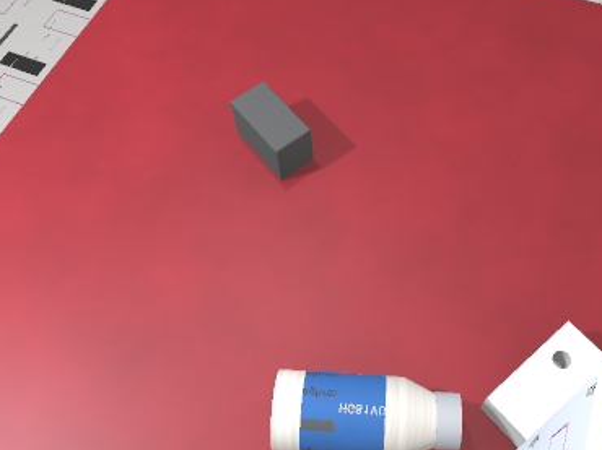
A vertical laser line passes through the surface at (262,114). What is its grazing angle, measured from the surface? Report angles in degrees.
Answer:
about 90°
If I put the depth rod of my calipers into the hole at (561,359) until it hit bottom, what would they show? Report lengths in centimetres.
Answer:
about 1.9 centimetres
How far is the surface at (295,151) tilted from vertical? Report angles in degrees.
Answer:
about 1°
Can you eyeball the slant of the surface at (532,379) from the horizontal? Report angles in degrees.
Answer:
about 0°
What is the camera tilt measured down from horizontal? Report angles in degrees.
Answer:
about 62°
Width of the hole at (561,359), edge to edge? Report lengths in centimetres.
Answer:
about 1.0 centimetres
